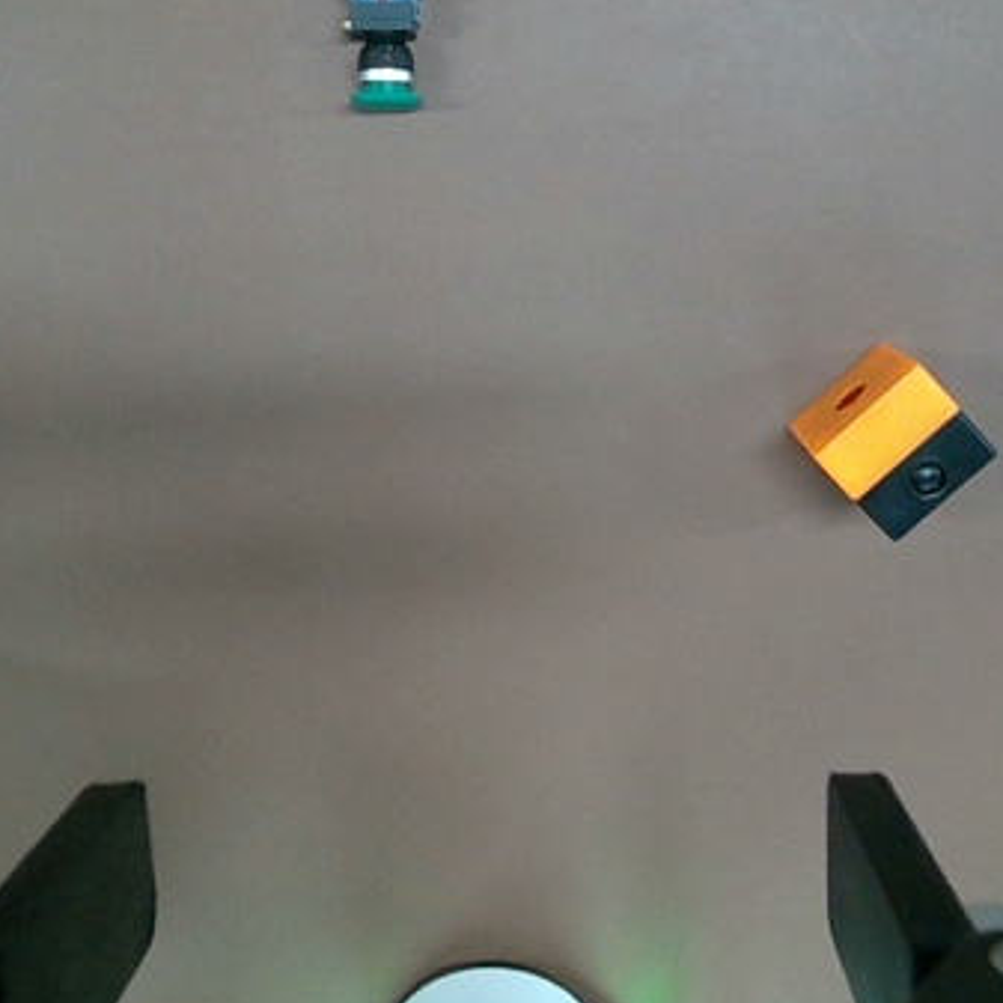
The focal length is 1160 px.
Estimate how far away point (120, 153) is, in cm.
63.6
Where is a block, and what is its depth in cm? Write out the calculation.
Position in the image: (888, 430)
Edge pixels: (841, 380), (945, 498)
Size in pixels = sqrt((945 - 841)^2 + (498 - 380)^2) = 157 px
True size: about 8.5 cm
Depth = focal length * true size / size in pixels = 1160 * 8.5 / 157 = 62.8 cm
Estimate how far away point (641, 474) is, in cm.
66.8
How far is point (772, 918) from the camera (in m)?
0.72
